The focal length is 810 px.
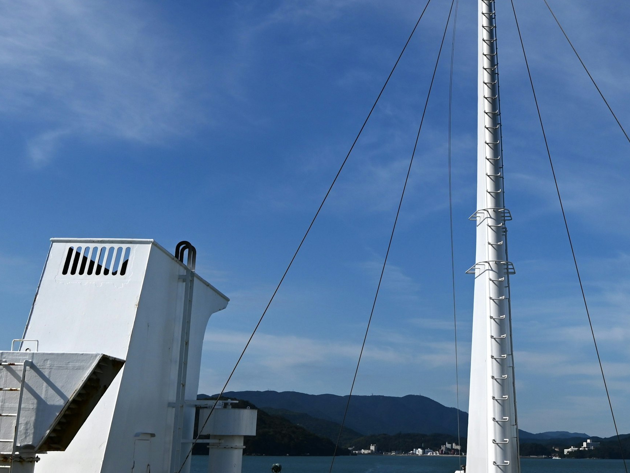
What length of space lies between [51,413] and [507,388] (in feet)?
22.0

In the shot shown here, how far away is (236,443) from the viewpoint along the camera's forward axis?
1562cm

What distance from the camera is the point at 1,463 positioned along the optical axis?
458 inches

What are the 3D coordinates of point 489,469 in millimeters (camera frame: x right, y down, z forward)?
(2814, 3742, 12943)

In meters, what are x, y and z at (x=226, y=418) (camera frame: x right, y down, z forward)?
(-1.50, 3.29, 15.51)

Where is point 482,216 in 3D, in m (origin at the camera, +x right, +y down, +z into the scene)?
(2.96, -0.34, 14.05)

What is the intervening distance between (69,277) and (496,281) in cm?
708

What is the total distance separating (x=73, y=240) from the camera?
14.7m

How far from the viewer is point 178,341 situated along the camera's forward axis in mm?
16534

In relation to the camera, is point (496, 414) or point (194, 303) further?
point (194, 303)

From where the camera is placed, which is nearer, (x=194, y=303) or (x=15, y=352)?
(x=15, y=352)

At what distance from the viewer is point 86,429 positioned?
13226 mm

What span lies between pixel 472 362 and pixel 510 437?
4.73 feet

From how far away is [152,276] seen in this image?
48.6ft

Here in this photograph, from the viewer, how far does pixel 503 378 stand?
13.1 m

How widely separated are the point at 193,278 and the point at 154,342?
86.8 inches

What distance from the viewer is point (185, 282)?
1695 cm

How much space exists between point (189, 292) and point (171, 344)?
130cm

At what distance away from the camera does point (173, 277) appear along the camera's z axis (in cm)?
1629

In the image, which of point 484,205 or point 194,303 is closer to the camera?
point 484,205

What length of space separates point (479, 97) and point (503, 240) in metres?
2.78
